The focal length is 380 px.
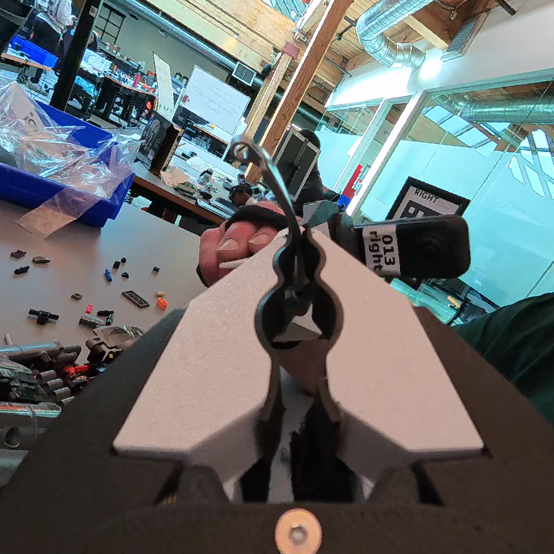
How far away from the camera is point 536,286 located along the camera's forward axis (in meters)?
2.49

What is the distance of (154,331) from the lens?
0.09 meters

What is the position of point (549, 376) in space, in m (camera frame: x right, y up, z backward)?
(0.290, -0.106, -0.381)

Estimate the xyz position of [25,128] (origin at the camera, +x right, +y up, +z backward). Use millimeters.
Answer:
(-351, 209, -558)

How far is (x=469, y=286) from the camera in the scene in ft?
11.33

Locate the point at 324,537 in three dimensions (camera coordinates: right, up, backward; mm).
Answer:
(6, -34, -49)

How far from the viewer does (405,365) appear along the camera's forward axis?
7.7 cm

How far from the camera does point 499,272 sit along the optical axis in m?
2.73

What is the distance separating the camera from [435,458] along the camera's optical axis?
0.06 meters

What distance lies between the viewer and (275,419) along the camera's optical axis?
0.247 feet

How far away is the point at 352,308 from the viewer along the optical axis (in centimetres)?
9.3

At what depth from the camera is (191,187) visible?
1.91 meters
